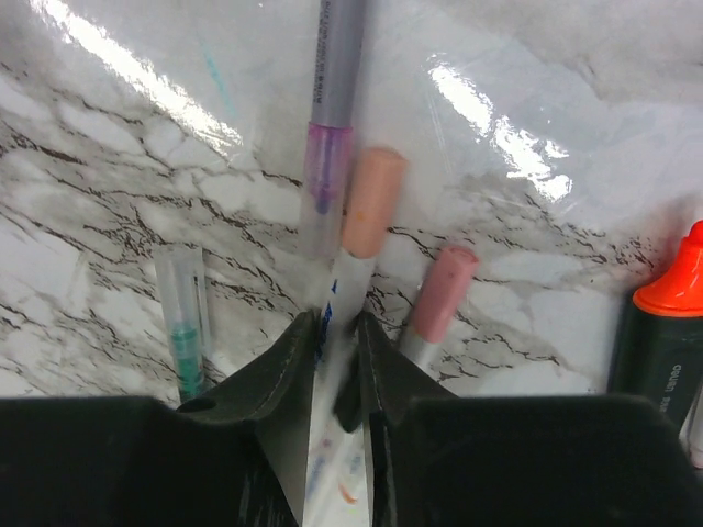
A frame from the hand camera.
> wondering how long the red cap at (x=443, y=293) is
(in m) Tell me briefly.
The length of the red cap at (x=443, y=293) is about 0.033 m.
> For a two-finger grasp, how wide is the red cap at (x=443, y=293)? (in m) Tell me briefly.
To fit around the red cap at (x=443, y=293), the fingers should spread 0.013 m.
